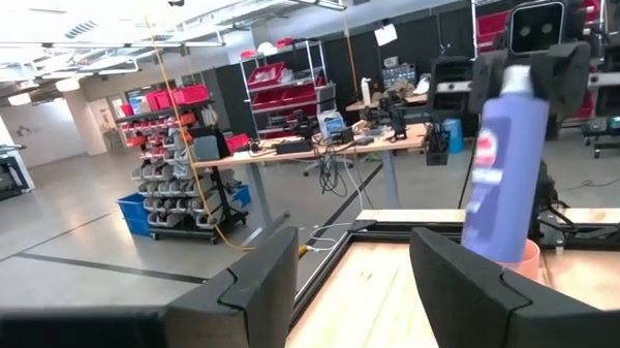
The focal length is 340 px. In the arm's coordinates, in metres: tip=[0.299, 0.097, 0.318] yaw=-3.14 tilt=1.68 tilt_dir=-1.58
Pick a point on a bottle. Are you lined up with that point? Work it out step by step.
Bottle: pixel (505, 162)
Where the gripper would land if lowered straight down: below the image
Gap right in the image ≈ 0.122 m
Gap up in the image ≈ 0.146 m
Image right, in the arm's axes = (cos(yaw), sin(yaw)) = (cos(-3.14), sin(-3.14)) = (-1.000, -0.002)
Image up, in the arm's axes = (-sin(yaw), cos(yaw)) = (0.002, -1.000)
Move = gap right * image right + gap up * image up = 0.122 * (-1.000, -0.002) + 0.146 * (0.002, -1.000) = (-0.122, -0.146) m
New position = tip + move = (0.299, 0.097) + (-0.122, -0.146) = (0.177, -0.049) m
Distance to move = sqrt((-0.122)^2 + (-0.146)^2) = 0.190 m
Lined up (within 0.02 m)? 0.190 >= 0.02, so no
